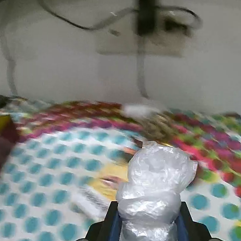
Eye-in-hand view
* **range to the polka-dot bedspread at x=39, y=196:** 10 inches
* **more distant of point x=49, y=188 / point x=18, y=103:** point x=18, y=103
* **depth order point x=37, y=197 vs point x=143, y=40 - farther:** point x=143, y=40
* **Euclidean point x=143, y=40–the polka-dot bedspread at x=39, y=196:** 12 inches
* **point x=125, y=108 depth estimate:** 14 inches
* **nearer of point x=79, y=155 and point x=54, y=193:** point x=54, y=193
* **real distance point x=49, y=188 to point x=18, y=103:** 14 inches
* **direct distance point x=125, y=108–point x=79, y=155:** 5 inches
